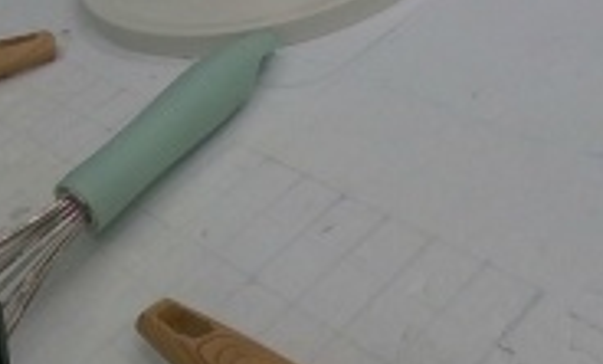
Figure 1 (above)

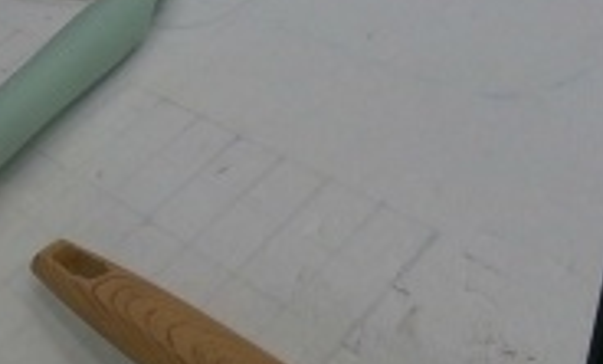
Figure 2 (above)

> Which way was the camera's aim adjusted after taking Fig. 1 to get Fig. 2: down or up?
Down.
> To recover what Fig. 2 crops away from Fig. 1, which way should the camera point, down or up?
Up.
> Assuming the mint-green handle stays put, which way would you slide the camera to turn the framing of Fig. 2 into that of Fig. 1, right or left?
Left.
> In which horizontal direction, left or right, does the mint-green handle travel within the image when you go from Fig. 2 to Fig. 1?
Right.
